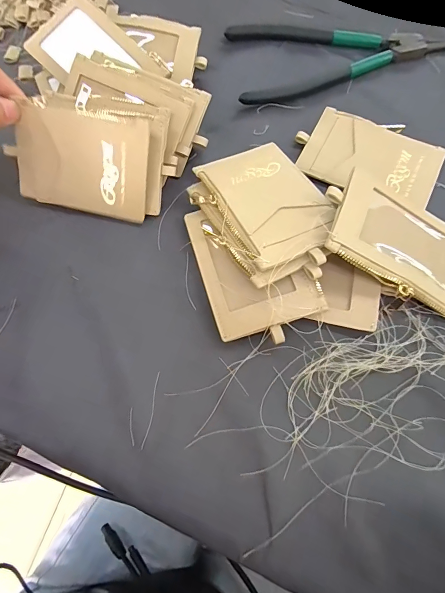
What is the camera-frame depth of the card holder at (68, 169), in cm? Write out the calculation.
Edge pixels: (4, 148), (147, 172)
Actual size across the view: about 11.4 cm
Size in the image = sqrt((147 - 4)^2 + (172 - 148)^2) = 145 px
Focal length: about 340 px
Distance from the camera = focal length * actual size / size in the image = 340 * 11.4 / 145 = 26.7 cm
